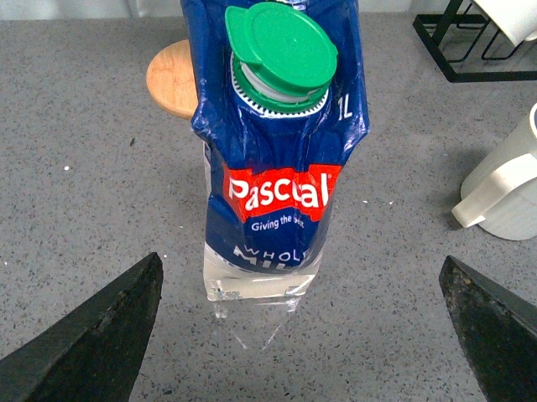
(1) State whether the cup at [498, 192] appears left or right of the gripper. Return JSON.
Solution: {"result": "right"}
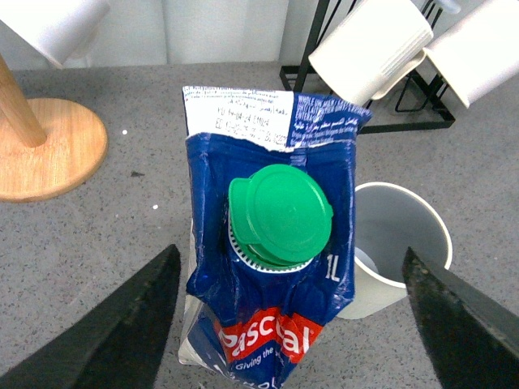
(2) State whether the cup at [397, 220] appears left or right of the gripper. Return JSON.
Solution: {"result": "right"}
